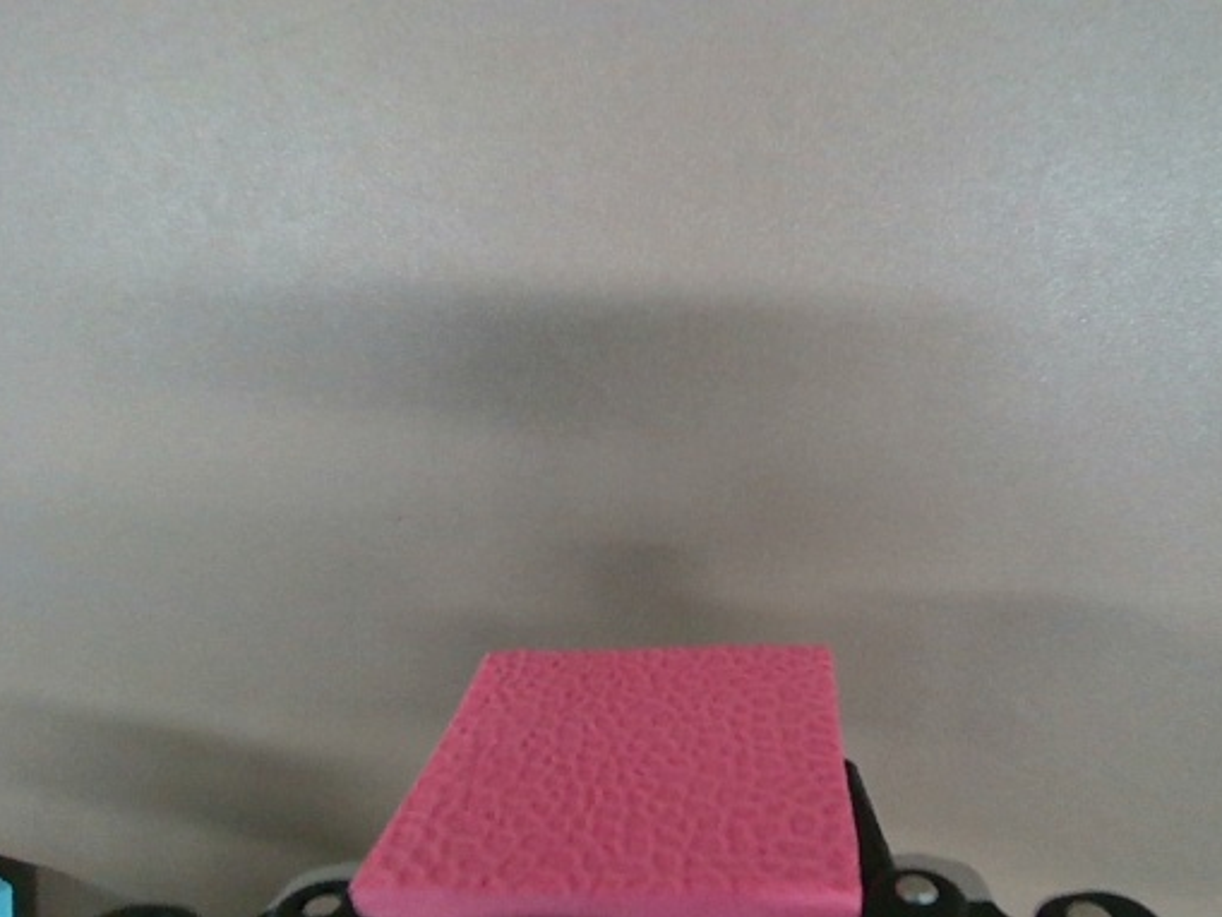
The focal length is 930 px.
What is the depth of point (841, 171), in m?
0.221
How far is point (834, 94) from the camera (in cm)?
21.8
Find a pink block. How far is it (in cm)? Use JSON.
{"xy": [620, 848], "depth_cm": 11.0}
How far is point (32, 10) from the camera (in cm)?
25.4
